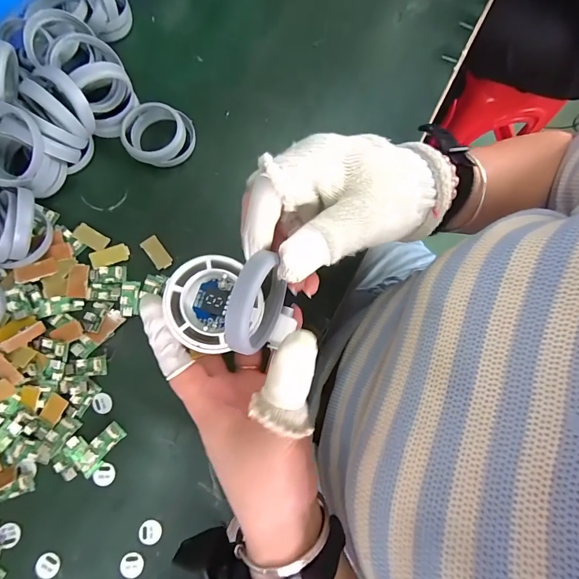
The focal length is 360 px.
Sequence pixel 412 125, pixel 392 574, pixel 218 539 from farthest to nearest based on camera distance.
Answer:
pixel 412 125 > pixel 218 539 > pixel 392 574

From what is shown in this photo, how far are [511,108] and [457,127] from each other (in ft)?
0.394

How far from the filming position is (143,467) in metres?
0.295

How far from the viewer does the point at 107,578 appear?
27.4cm

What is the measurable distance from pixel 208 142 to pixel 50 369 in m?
0.254

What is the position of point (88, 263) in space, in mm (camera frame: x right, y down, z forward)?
(-180, -23, 322)

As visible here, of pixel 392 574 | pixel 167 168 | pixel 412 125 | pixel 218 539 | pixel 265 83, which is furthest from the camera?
pixel 412 125

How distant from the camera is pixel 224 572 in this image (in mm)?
215

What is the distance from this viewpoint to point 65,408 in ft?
0.965

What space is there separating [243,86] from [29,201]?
24.1 centimetres

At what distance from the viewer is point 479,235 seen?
230 mm

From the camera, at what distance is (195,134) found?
1.161 feet

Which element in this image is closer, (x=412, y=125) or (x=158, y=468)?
(x=158, y=468)

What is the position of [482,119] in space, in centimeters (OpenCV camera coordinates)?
(48.3, -42.5, 89.4)

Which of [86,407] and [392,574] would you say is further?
[86,407]

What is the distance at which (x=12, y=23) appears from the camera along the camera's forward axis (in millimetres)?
328

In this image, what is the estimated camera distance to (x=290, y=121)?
1.269 ft

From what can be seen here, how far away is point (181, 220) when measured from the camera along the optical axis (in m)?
0.341

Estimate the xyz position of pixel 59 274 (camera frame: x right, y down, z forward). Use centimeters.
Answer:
(-20.2, -1.3, 31.4)

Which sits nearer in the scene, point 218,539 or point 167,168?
point 218,539

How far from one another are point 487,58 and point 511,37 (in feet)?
0.144

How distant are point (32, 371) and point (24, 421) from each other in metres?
0.040

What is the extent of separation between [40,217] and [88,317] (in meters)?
0.106
